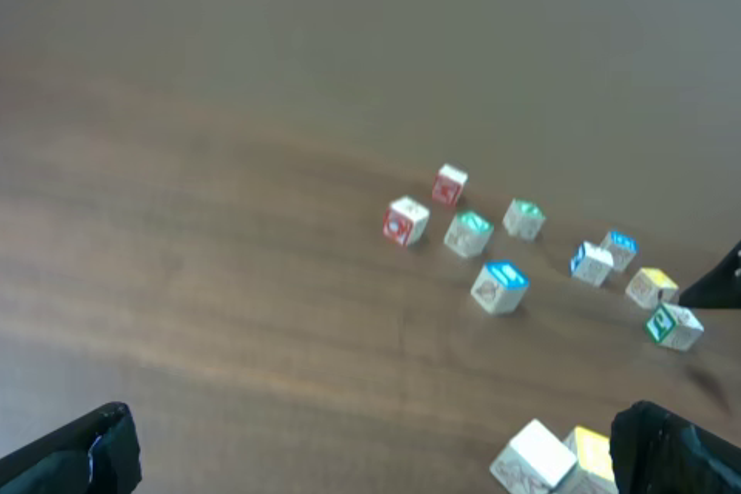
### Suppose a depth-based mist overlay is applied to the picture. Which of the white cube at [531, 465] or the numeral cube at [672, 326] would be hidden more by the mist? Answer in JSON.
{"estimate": "the numeral cube"}

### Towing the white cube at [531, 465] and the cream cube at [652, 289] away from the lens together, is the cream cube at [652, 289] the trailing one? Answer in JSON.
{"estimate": "no"}

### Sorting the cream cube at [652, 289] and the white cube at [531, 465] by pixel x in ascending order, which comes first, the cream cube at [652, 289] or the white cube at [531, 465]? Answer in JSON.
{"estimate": "the white cube"}

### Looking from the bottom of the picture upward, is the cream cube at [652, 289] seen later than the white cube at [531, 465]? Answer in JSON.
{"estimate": "yes"}

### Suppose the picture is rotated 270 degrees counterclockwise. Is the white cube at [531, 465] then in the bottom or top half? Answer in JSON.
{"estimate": "bottom"}

